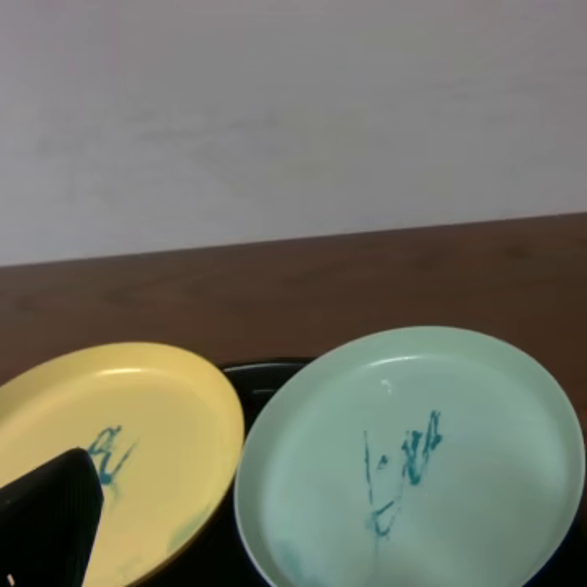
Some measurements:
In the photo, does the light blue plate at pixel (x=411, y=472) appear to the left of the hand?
Nope
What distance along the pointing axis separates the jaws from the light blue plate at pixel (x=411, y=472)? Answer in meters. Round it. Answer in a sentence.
To be level with the light blue plate at pixel (x=411, y=472), the gripper must still advance 0.14 m.
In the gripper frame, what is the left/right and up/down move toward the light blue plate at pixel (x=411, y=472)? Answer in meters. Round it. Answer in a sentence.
To line the gripper up with the light blue plate at pixel (x=411, y=472) in its own frame, it should move 0.03 m right and 0.13 m down.
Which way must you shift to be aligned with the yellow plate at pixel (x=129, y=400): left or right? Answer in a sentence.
Compared with the jaws, the yellow plate at pixel (x=129, y=400) is off to the left.
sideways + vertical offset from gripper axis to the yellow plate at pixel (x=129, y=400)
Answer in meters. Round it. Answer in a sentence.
The alignment correction needed for the yellow plate at pixel (x=129, y=400) in the gripper's frame is 0.15 m left and 0.14 m down.
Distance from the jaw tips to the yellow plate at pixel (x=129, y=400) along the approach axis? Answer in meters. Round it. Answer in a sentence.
Along the tool axis, the yellow plate at pixel (x=129, y=400) sits beyond the tool tip by 0.22 m.
